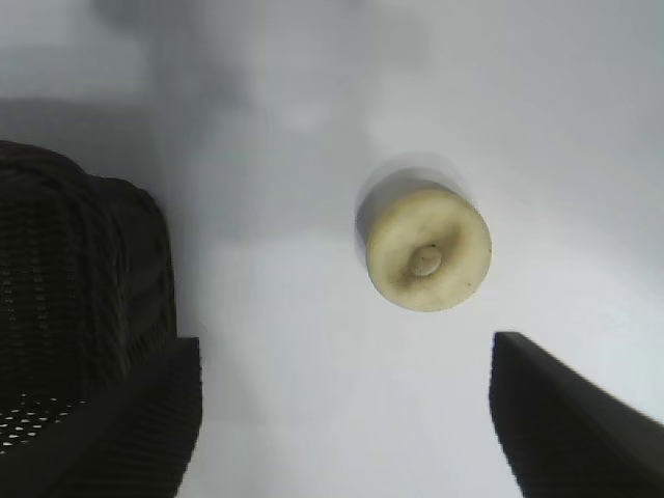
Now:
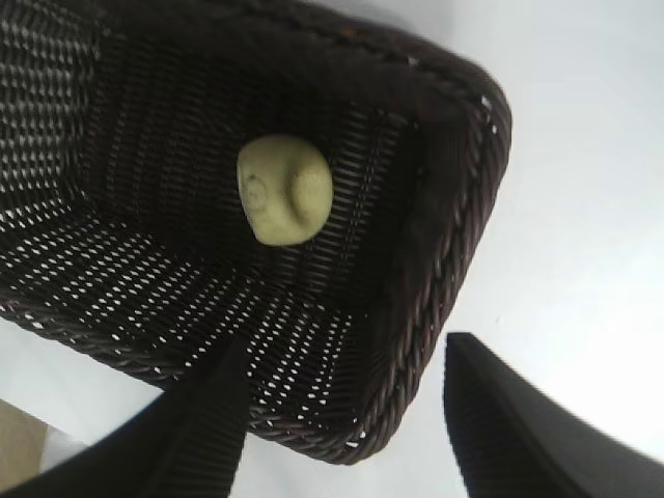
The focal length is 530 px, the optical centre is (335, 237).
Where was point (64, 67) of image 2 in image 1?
out of view
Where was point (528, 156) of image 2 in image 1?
[232, 176]
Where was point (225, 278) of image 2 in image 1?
out of view
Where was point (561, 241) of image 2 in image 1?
[300, 252]
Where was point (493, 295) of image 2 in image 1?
[257, 331]
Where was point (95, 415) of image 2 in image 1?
out of view
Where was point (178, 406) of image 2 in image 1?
on the gripper
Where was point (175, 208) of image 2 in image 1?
out of view
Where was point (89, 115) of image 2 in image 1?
out of view
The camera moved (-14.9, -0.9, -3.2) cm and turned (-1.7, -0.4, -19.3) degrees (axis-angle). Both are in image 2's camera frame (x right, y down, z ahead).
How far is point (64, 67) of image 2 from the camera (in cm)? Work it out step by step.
In image 1: out of view, so can't triangulate
Depth by eye ≈ 32.9 cm
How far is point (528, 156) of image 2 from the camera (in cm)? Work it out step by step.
In image 1: (232, 176)
Lens distortion: small
Without the rotation = (232, 176) rotated by (1.7, 0.4, 19.3) degrees = (264, 130)
Parallax in x = 264 - 528 = -264 px
Pixels from centre = 264 - 335 = -71 px
Depth = (focal length × move right - pixels from centre × move ahead) / parallax = (530 × (-14.9) - (-71) × (-3.2)) / (-264) = (-7897 - 227.2) / (-264) = -8124.2 / (-264) = 30.8 cm
